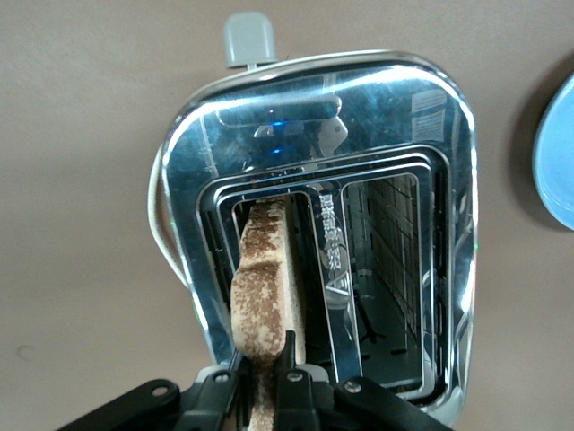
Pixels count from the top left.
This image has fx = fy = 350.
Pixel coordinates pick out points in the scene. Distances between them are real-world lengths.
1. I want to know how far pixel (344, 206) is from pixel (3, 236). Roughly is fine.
37 centimeters
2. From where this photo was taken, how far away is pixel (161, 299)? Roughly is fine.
39 centimeters
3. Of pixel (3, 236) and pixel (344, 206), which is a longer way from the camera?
Pixel (3, 236)
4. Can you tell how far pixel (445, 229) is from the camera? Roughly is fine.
18 centimeters
